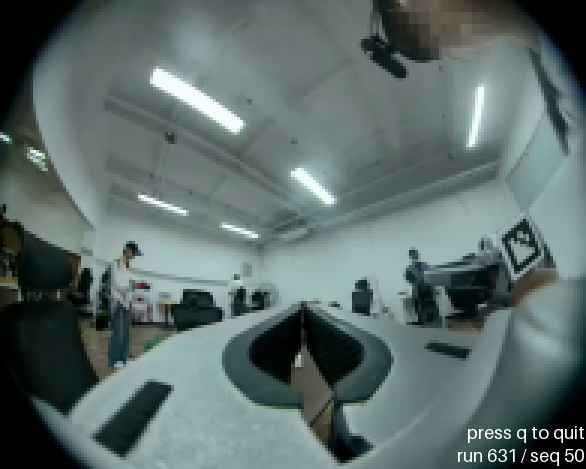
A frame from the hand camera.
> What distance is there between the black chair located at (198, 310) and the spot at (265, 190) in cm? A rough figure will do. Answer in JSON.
{"answer_cm": 273}
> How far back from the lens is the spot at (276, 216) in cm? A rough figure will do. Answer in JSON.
{"answer_cm": 448}
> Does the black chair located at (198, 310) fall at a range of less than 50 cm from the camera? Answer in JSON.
{"answer": false}
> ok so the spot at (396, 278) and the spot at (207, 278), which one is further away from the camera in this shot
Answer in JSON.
{"answer": "spot at (207, 278)"}
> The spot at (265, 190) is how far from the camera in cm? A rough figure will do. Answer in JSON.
{"answer_cm": 310}
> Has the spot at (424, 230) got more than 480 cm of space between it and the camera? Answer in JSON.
{"answer": false}
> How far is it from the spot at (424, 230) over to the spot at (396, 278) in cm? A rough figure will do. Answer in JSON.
{"answer_cm": 126}
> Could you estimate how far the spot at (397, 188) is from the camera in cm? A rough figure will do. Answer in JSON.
{"answer_cm": 309}
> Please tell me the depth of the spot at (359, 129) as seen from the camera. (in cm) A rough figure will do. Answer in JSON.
{"answer_cm": 210}
